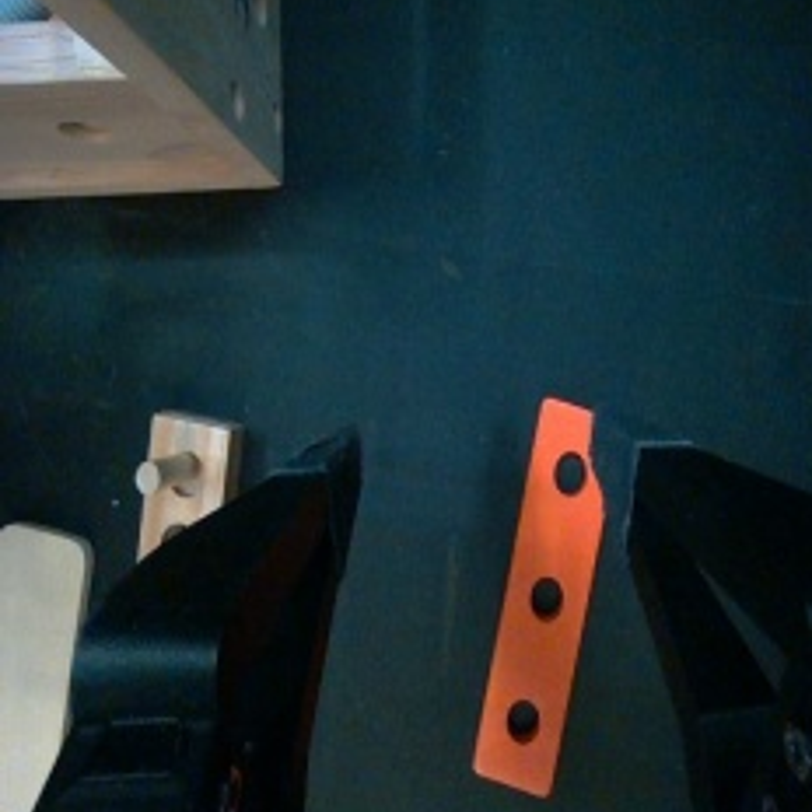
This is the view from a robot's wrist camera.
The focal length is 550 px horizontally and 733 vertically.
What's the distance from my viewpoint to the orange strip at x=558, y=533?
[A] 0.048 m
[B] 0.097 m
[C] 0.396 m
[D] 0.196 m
D
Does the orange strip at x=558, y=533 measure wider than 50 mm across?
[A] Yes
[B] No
B
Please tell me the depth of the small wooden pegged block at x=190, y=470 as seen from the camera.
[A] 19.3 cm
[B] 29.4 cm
A
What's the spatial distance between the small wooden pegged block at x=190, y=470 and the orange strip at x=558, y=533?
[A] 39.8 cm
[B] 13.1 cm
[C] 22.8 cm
B
